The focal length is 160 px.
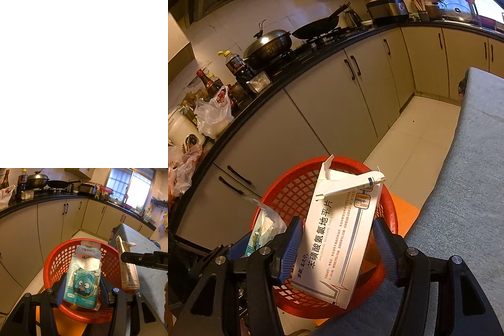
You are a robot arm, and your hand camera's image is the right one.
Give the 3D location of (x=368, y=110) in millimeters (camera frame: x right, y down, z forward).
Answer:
(202, -361, 940)

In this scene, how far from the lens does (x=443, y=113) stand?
42.63 inches

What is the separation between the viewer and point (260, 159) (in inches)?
23.25

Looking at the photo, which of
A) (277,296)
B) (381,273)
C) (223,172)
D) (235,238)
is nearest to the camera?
(381,273)

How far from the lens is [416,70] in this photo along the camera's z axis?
3.610 ft

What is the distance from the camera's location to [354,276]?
95mm

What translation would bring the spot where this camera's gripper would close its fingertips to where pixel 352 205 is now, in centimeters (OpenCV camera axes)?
(1.1, -1.7, -1.1)

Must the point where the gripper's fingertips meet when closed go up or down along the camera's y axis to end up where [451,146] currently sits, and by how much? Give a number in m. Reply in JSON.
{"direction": "up", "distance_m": 0.075}

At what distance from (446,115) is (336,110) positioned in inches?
38.94

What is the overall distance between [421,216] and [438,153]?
1005 mm

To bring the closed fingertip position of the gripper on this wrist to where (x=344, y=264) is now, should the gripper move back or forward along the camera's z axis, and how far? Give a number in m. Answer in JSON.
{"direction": "back", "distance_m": 0.027}

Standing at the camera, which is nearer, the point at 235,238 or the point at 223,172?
the point at 223,172

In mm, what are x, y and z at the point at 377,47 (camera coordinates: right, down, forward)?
(262, -780, 772)

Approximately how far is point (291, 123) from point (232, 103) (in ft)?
1.026

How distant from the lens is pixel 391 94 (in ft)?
3.460

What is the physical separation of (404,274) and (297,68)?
27.18 inches

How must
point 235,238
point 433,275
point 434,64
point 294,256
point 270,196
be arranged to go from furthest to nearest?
point 434,64 > point 235,238 > point 270,196 > point 294,256 > point 433,275

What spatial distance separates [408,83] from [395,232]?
4.741ft

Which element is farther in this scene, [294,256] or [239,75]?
[239,75]

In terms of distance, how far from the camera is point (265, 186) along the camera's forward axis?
0.648 meters

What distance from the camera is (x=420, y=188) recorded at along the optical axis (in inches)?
33.38

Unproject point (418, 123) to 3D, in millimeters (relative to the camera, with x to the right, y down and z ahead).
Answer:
(670, -372, 1130)

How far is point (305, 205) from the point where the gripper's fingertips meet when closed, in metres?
0.162

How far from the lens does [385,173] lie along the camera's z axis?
1.005 m

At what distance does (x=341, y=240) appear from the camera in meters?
0.107

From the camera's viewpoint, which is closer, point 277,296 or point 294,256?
point 294,256

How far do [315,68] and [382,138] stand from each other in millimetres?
770
